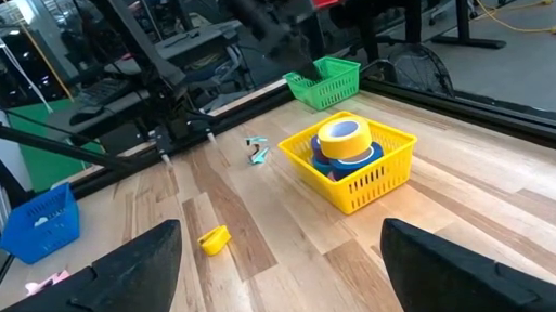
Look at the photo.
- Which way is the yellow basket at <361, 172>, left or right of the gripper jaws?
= right
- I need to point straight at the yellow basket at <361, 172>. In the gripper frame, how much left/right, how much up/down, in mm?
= right by 104 and down by 75
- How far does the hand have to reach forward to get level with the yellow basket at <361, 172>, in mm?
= 253
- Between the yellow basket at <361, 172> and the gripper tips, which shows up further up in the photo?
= the yellow basket at <361, 172>
